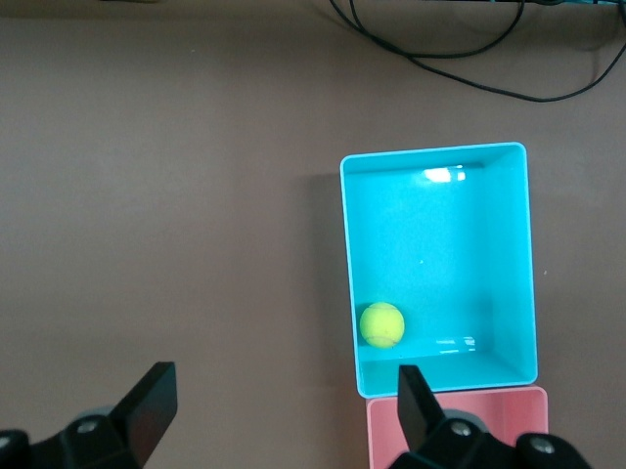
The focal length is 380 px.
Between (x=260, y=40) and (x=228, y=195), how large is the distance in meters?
0.24

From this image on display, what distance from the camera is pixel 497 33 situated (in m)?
0.57

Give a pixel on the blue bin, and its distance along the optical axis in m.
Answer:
(440, 245), 0.589 m

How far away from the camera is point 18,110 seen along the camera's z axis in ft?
1.89

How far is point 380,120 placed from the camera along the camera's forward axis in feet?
1.90

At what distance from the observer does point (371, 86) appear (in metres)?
0.58

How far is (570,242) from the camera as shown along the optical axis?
58.9 cm

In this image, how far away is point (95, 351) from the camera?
59.4 centimetres

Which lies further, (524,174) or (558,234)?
(558,234)

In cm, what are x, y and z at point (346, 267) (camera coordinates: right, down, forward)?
(4.9, 4.9, 59.0)

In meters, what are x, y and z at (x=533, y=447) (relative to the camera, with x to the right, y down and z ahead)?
(0.056, 0.054, 0.095)

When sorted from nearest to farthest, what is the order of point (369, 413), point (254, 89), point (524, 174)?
point (524, 174) < point (369, 413) < point (254, 89)

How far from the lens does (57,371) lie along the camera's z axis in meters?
0.59

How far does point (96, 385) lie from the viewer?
0.60 metres

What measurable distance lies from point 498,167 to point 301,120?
0.30 metres

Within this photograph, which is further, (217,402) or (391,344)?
(217,402)

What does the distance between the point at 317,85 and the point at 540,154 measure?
14.22 inches

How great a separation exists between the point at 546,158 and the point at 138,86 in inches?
25.12
